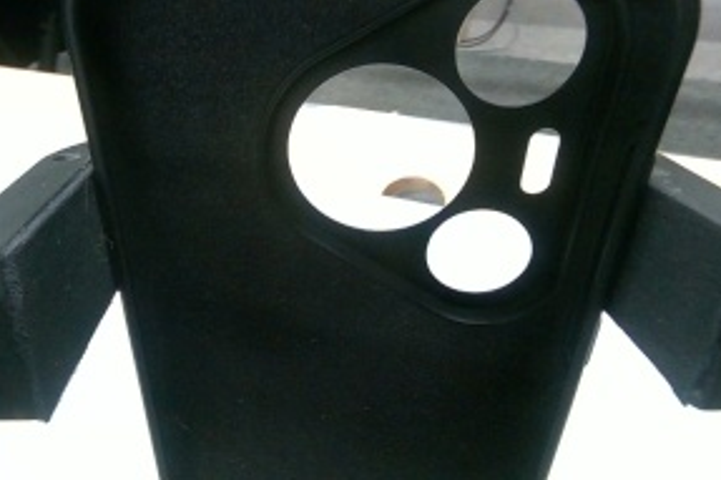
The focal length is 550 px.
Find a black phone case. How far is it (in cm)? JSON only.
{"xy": [335, 370], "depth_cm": 9.5}
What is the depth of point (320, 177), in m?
0.44
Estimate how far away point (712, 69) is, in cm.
137.0
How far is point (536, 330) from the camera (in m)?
0.09
